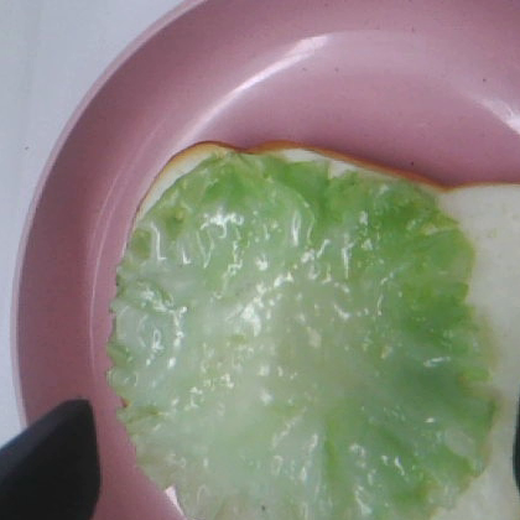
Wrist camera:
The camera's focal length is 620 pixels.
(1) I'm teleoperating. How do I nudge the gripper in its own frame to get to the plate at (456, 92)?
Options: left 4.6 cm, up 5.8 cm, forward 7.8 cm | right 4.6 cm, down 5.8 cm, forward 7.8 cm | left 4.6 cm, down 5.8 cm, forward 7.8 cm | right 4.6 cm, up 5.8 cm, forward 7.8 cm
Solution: right 4.6 cm, up 5.8 cm, forward 7.8 cm
